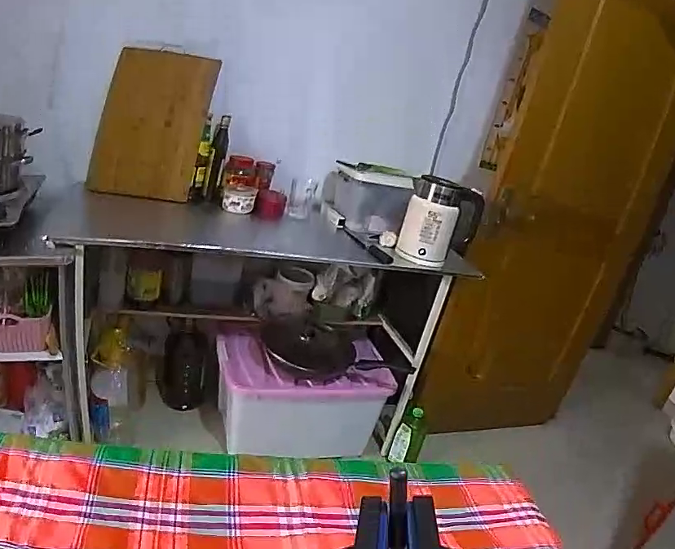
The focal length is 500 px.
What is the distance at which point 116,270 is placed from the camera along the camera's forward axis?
55.17 inches

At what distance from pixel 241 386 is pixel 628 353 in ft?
10.24

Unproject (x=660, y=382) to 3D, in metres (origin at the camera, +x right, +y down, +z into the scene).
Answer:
(2.280, 0.680, 2.958)

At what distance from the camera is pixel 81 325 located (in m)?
1.15

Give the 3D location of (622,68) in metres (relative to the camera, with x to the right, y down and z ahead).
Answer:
(0.924, -0.761, 1.421)

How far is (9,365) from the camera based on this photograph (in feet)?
4.19

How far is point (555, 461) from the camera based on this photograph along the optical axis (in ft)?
6.11

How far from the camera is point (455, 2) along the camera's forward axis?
154.2 centimetres

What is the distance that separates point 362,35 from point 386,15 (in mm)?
109

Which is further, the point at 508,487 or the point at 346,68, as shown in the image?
the point at 346,68

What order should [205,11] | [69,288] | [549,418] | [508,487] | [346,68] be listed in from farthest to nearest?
[549,418] → [346,68] → [205,11] → [69,288] → [508,487]

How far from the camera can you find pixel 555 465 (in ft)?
6.02

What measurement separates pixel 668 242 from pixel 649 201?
72.35 inches

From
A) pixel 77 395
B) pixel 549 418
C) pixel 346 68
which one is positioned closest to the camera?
pixel 77 395

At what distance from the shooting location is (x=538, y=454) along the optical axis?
6.188 feet

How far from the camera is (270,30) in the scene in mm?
1431

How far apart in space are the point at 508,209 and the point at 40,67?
1530 mm

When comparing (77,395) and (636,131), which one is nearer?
(77,395)

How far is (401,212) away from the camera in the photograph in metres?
1.55

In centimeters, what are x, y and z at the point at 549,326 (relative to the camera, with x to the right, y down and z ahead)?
(82.4, 18.5, 183.5)

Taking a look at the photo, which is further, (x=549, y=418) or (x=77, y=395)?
(x=549, y=418)

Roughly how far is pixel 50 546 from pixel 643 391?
331.8 centimetres

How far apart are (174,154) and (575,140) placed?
125.6 cm
